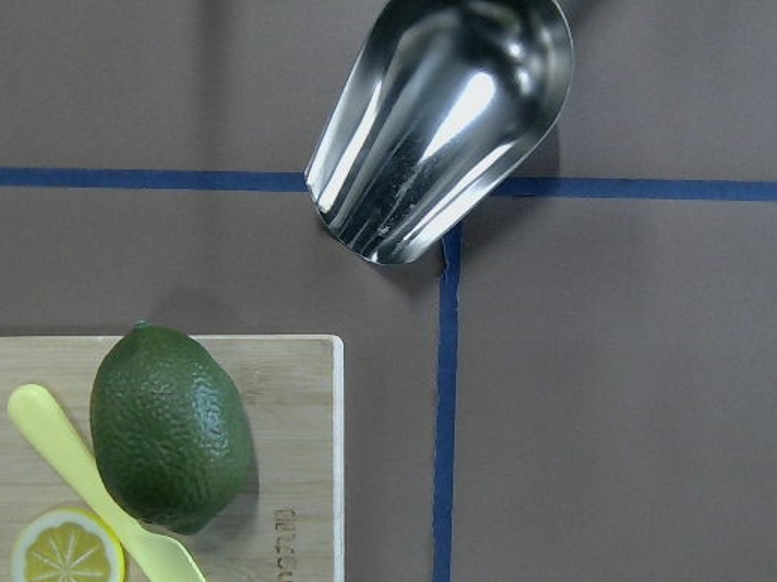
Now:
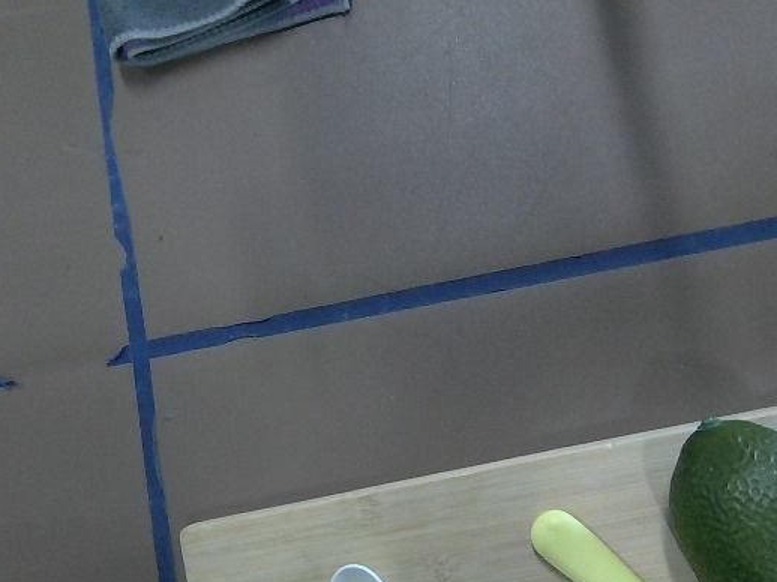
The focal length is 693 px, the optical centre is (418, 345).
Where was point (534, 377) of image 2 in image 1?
[65, 270]
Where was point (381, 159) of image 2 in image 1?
out of view
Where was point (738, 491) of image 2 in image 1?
[114, 379]
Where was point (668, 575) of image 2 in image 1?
hidden
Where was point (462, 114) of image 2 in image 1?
[59, 18]
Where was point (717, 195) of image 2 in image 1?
[257, 142]
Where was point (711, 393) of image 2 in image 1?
[209, 314]
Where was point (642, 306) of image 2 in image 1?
[171, 226]
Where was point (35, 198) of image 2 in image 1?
out of view
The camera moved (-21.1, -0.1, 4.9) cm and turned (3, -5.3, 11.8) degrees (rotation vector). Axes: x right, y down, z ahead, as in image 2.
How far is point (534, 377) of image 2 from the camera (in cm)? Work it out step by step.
Match in image 1: (65, 270)
Lens distortion: small
With the camera's turn undone = (65, 270) rotated by (-3, 5.3, -11.8) degrees = (139, 373)
Shift in x = 139 - 534 = -395 px
Pixels from centre = 139 - 418 = -279 px
Depth = (focal length * move right - pixels from centre * move ahead) / shift = (693 * (-21.1) - (-279) * 4.9) / (-395) = (-14622.3 - (-1367.1)) / (-395) = -13255.2 / (-395) = 33.6 cm
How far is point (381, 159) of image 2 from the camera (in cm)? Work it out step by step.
Match in image 1: out of view, so can't triangulate
Estimated depth ~ 35.4 cm
